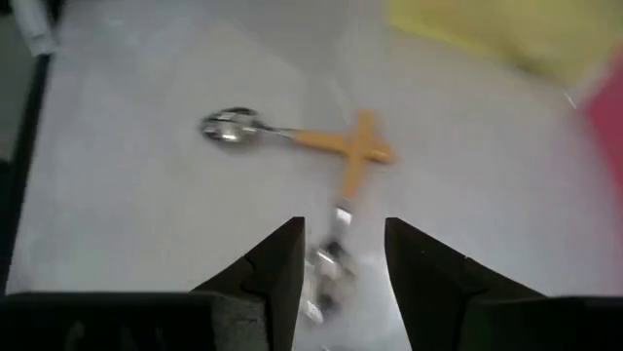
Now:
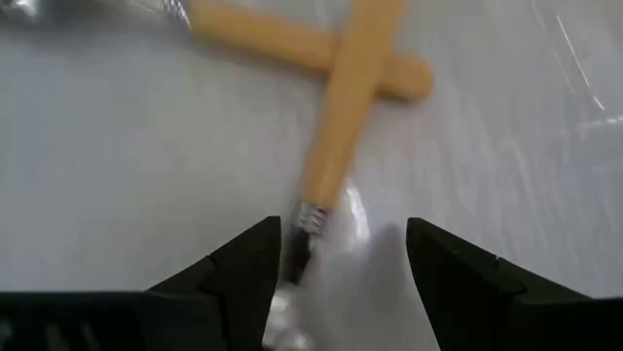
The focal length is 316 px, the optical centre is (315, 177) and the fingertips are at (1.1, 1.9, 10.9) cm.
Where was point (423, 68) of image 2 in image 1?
[391, 147]
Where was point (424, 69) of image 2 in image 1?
[392, 151]
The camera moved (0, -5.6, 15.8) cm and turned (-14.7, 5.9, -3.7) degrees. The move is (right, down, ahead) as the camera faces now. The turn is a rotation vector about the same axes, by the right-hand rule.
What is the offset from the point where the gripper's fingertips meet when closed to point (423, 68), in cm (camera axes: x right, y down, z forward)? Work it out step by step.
Same point in image 1: (391, 147)
Lens distortion: small
Corrected for the turn = (391, 147) rotated by (14.7, -5.9, 3.7) degrees = (365, 67)
Shift in x = 365 - 423 = -58 px
Pixels from centre = 365 - 315 = 50 px
Depth = (focal length · move right - pixels from centre · move ahead) / shift = (316 · 0 - 50 · 15.8) / (-58) = (0 - 790) / (-58) = -790 / (-58) = 13.6 cm
Right of the camera = (x - centre x) · depth / focal length = (423 - 315) · 13.6 / 316 = 4.6 cm
Down from the camera = (y - centre y) · depth / focal length = (68 - 177) · 13.6 / 316 = -4.7 cm
From the fingertips = (right, down, depth) - fingertips = (4.6, -4.7, 13.6) - (1.1, 1.9, 10.9) = (3.5, -6.6, 2.7) cm
Between the fingers? no
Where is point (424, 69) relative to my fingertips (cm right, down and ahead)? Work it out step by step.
Same point in image 1: (392, 151)
Lens distortion: small
Corrected for the turn = (392, 151) rotated by (14.7, -5.9, 3.7) degrees = (366, 71)
Shift in x = 366 - 424 = -58 px
Pixels from centre = 366 - 315 = 51 px
Depth = (focal length · move right - pixels from centre · move ahead) / shift = (316 · 0 - 51 · 15.8) / (-58) = (0 - 805.8) / (-58) = -805.8 / (-58) = 13.9 cm
Right of the camera = (x - centre x) · depth / focal length = (424 - 315) · 13.9 / 316 = 4.8 cm
Down from the camera = (y - centre y) · depth / focal length = (69 - 177) · 13.9 / 316 = -4.8 cm
From the fingertips = (right, down, depth) - fingertips = (4.8, -4.8, 13.9) - (1.1, 1.9, 10.9) = (3.7, -6.7, 3.0) cm
Between the fingers? no
